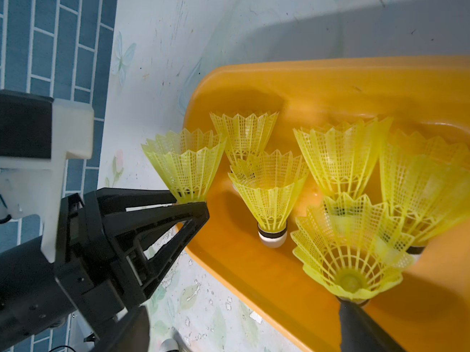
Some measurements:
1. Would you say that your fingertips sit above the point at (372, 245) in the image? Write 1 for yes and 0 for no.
0
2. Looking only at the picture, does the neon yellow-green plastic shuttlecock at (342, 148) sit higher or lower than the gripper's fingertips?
higher
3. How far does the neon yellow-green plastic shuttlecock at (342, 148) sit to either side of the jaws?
0.068 meters to the right
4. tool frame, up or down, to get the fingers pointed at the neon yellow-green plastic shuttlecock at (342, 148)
up
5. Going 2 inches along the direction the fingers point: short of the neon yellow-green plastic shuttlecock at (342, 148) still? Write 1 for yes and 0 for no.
1
